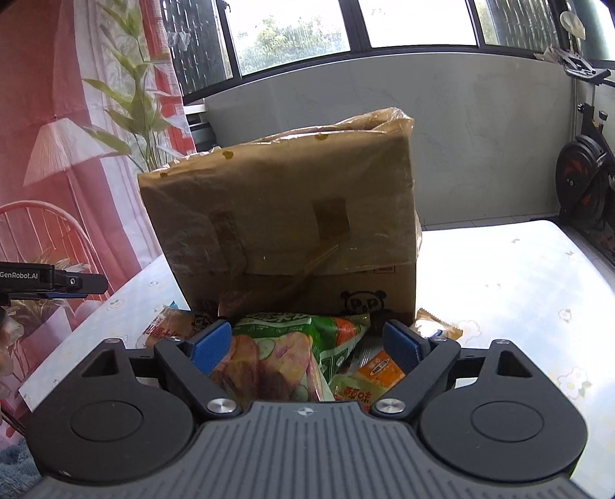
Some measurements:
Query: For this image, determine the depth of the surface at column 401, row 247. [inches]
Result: About 9.7 in.
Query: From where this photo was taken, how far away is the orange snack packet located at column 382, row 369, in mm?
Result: 234 mm from the camera.
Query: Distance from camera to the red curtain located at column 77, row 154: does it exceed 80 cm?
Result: No.
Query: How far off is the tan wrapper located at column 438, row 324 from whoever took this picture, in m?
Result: Estimated at 0.262 m.
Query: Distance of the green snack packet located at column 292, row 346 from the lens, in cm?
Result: The camera is 20.1 cm from the green snack packet located at column 292, row 346.
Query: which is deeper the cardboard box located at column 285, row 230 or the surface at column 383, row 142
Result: the cardboard box located at column 285, row 230
